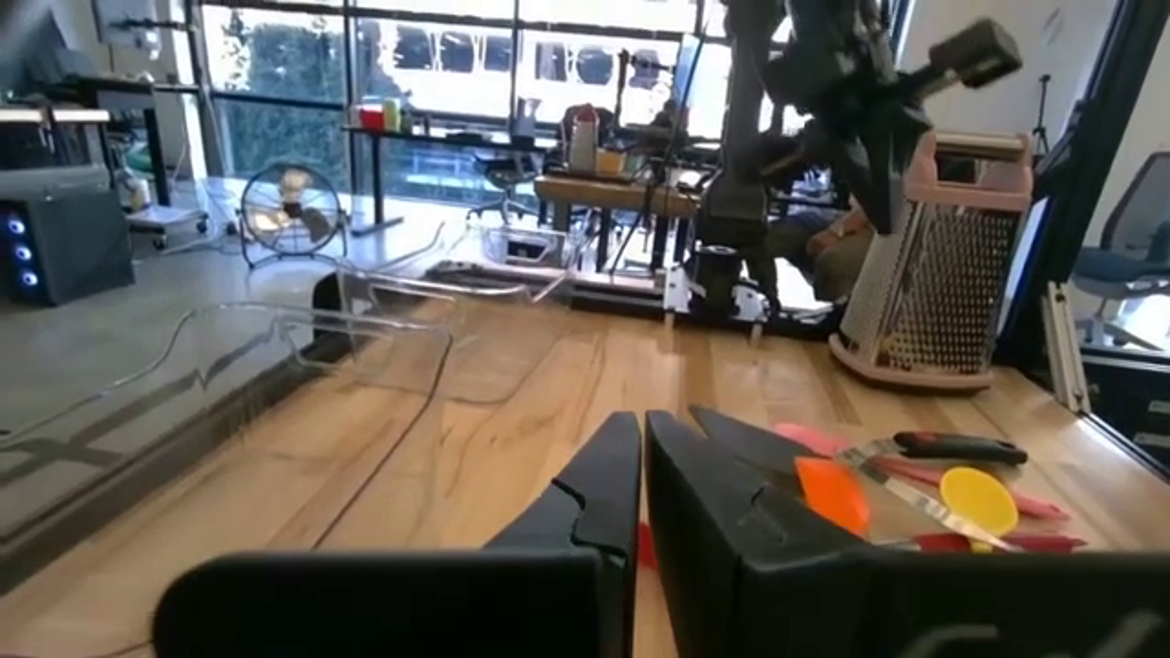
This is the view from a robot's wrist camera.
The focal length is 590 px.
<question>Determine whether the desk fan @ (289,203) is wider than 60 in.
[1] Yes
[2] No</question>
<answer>[2] No</answer>
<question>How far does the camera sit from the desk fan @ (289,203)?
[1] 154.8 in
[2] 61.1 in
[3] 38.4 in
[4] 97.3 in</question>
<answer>[1] 154.8 in</answer>
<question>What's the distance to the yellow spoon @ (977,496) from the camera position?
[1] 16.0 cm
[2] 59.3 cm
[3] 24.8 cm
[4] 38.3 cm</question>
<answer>[4] 38.3 cm</answer>
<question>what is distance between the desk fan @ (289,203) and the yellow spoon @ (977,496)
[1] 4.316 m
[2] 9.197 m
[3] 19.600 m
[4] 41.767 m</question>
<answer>[1] 4.316 m</answer>
